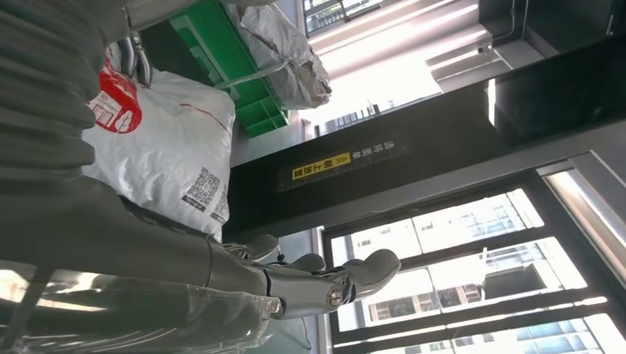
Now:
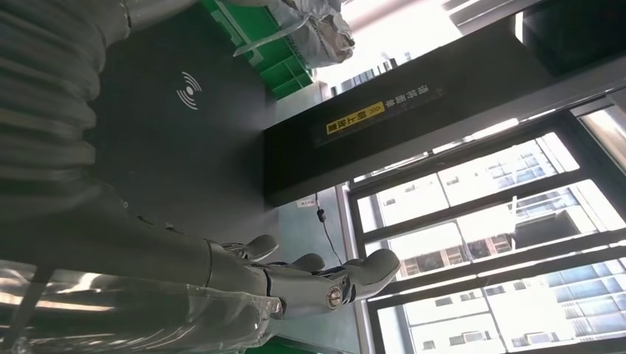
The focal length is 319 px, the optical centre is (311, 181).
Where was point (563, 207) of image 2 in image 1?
[531, 260]
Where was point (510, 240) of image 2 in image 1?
[480, 290]
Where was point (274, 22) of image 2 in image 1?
[253, 64]
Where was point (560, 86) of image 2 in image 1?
[516, 156]
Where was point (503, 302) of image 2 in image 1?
[471, 352]
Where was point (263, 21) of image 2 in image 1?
[242, 63]
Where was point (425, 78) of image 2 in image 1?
[392, 134]
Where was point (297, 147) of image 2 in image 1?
[262, 189]
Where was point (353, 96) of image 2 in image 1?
[323, 144]
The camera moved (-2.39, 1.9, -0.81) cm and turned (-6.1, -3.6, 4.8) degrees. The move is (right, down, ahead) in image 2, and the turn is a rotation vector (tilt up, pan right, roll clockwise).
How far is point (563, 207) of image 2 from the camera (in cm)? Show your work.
Match in image 1: (531, 260)
Lens distortion: small
Without the rotation = (531, 260) rotated by (6.1, 3.6, -4.8) degrees = (562, 208)
Shift in x = 562 - 563 = -1 px, too small to triangulate
Depth ≈ 242.1 cm
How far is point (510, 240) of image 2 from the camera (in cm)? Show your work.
Match in image 1: (480, 290)
Lens distortion: small
Without the rotation = (480, 290) rotated by (6.1, 3.6, -4.8) degrees = (509, 241)
Shift in x = 509 - 510 = -1 px, too small to triangulate
Depth ≈ 253.6 cm
